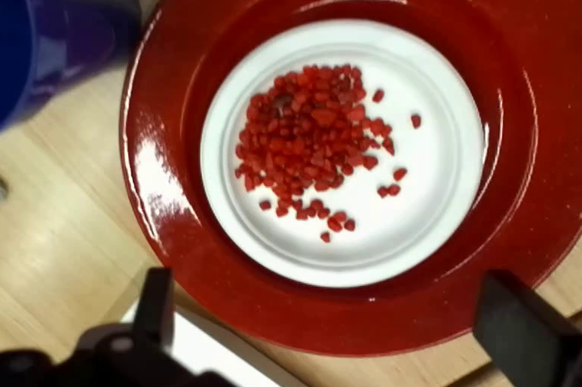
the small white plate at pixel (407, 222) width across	15.2 cm
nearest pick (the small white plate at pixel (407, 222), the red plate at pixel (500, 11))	the red plate
